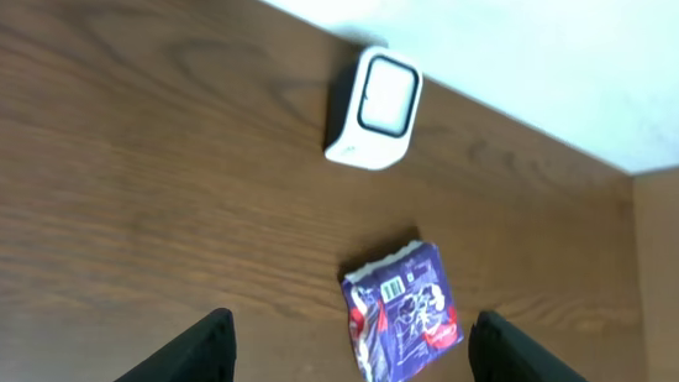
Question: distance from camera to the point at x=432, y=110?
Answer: It's roughly 597 millimeters from the lens.

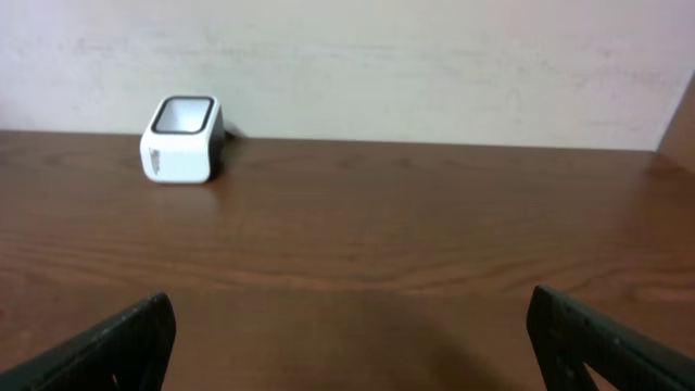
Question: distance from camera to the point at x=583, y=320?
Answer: It's roughly 72 millimeters from the lens.

